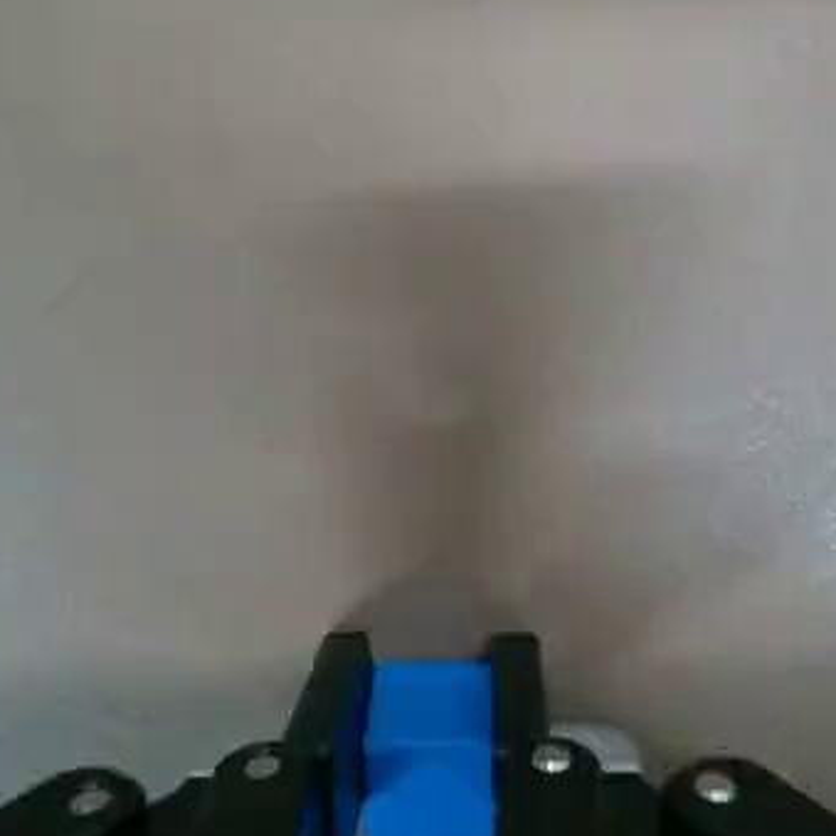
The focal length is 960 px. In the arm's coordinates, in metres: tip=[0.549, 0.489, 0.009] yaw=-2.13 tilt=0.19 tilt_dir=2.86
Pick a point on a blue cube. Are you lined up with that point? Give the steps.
Blue cube: pixel (422, 750)
Where the gripper would land: (441, 674)
Error right in the picture ≈ -0.002 m
Error up in the picture ≈ 0.006 m (measured in the arm's xy plane; from this camera angle, the point appears below the landing spot)
Picture right, in the arm's axes = (cos(yaw), sin(yaw)) = (cos(-2.13), sin(-2.13)) = (-0.531, -0.848)
Picture up, in the arm's axes = (-sin(yaw), cos(yaw)) = (0.848, -0.531)
Move = error right · picture right + error up · picture up = -0.002 · (-0.531, -0.848) + 0.006 · (0.848, -0.531) = (0.006, -0.001) m
Target = tip + move = (0.549, 0.489) + (0.006, -0.001) = (0.555, 0.488) m
Distance to move = √(0.006² + (-0.001)²) = 0.006 m
Lined up (within 0.02 m)? 0.006 < 0.02, so yes
